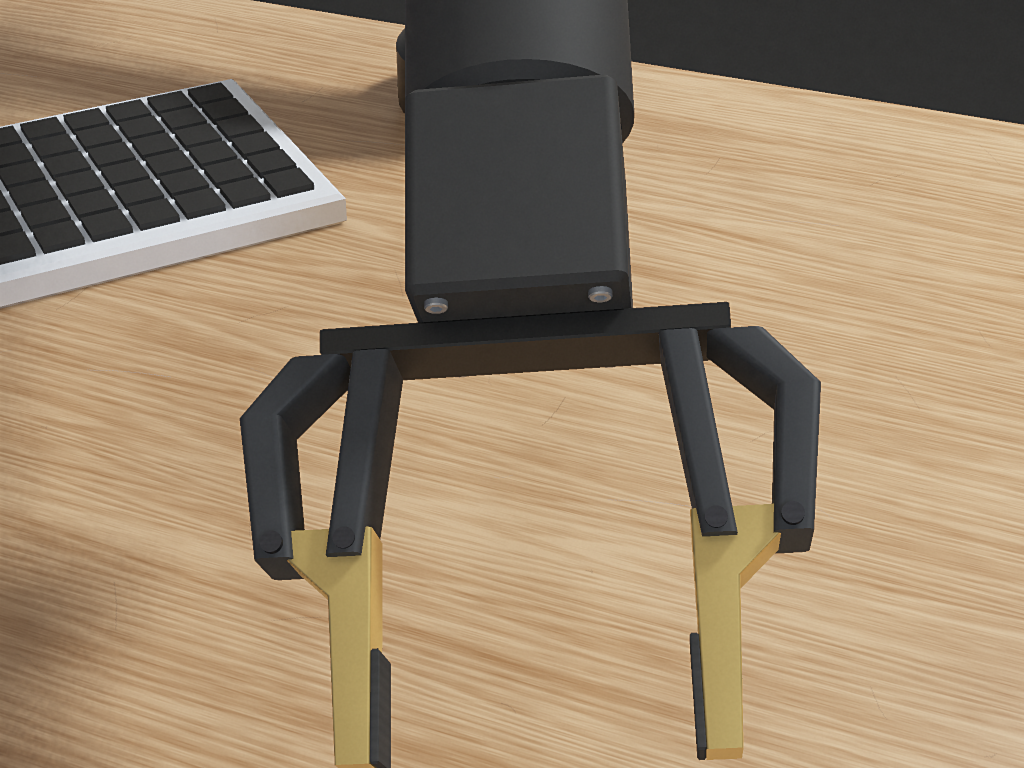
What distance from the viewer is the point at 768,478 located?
0.53m

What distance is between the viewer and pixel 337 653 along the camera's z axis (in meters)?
0.32

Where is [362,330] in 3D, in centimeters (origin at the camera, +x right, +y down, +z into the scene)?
(-3.2, -1.1, 34.3)

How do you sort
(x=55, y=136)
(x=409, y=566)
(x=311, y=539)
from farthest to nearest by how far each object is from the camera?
(x=55, y=136) > (x=409, y=566) > (x=311, y=539)

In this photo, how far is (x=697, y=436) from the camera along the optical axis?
32.5 cm

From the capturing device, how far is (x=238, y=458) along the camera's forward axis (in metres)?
0.53

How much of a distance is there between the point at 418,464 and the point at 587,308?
0.20 metres

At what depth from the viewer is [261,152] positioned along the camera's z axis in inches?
26.82

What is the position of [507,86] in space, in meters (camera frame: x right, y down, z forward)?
(-0.001, -0.063, 0.344)

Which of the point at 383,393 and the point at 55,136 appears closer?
the point at 383,393

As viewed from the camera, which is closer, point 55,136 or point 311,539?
point 311,539

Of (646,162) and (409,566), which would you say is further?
(646,162)

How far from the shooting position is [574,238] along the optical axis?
329 mm

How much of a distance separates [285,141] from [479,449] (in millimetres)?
219

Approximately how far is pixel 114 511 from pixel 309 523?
6.3 cm

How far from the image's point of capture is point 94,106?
0.76 metres

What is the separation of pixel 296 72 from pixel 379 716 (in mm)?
525

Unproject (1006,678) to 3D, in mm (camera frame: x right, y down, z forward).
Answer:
(138, 82, 452)

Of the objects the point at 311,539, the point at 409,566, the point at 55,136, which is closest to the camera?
the point at 311,539

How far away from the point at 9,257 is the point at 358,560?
33.5cm

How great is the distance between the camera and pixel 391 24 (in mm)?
836

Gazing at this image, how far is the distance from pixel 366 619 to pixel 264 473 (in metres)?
0.04

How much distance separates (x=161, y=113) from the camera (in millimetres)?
710
